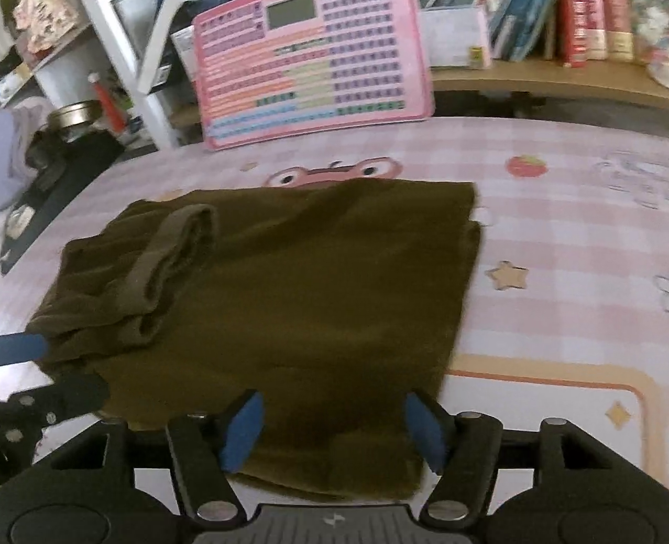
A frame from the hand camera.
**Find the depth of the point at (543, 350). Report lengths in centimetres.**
18.8

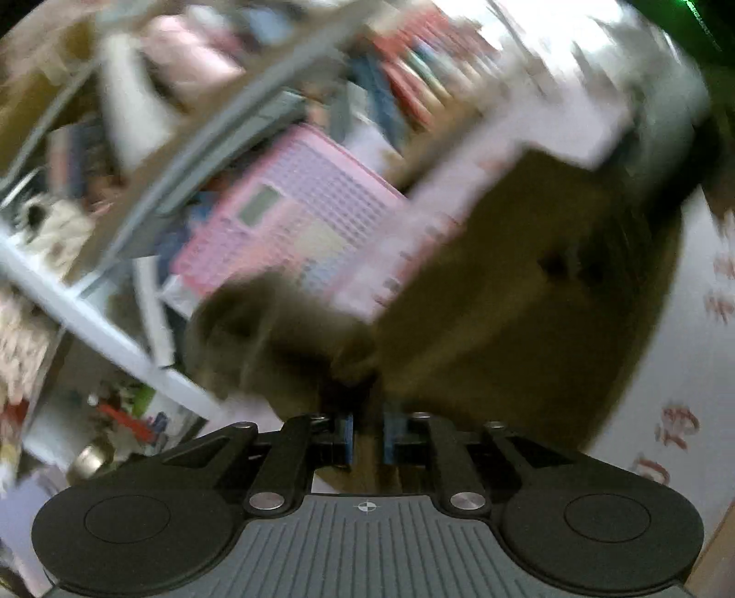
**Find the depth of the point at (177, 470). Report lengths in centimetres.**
6.4

